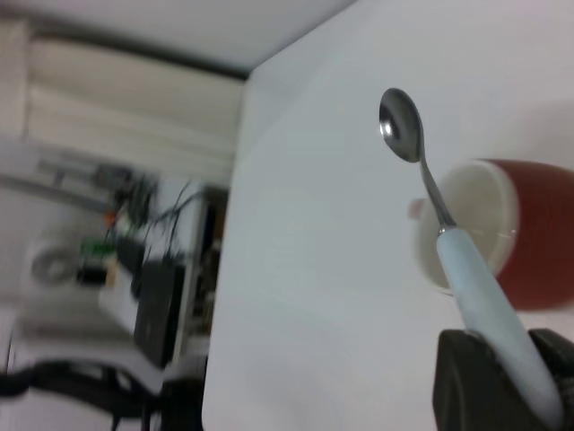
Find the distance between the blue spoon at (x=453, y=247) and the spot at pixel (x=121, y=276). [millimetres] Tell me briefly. My estimate is 1998 mm.
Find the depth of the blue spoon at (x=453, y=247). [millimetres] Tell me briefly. Estimated at 140 mm.
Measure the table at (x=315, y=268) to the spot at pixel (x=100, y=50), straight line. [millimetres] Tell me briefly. Around 470 mm, point to point.
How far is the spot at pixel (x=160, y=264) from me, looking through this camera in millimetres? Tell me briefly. I'd estimate 1419 mm.
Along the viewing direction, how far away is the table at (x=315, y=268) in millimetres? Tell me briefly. It's 621 mm away.
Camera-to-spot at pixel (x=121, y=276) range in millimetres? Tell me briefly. Estimated at 2024 mm.
